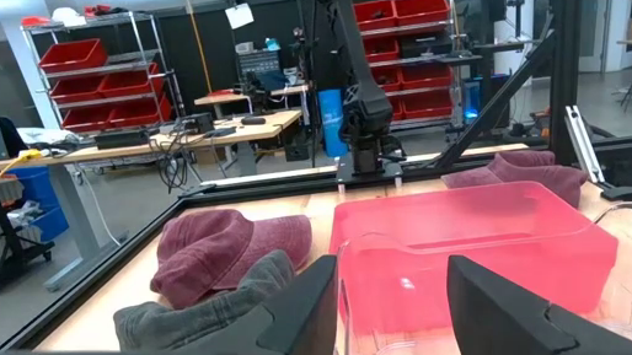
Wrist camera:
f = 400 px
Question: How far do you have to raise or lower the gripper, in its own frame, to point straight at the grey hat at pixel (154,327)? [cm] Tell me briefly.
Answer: Estimate: 16.1cm down.

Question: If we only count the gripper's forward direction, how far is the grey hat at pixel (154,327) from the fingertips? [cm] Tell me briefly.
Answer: It's 19.0cm.

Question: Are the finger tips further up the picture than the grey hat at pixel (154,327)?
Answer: Yes.

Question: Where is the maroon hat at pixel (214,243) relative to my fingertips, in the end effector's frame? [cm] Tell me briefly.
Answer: Move the gripper 17.7cm left, 14.1cm down and 31.6cm forward.

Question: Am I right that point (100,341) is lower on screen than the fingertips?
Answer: Yes.

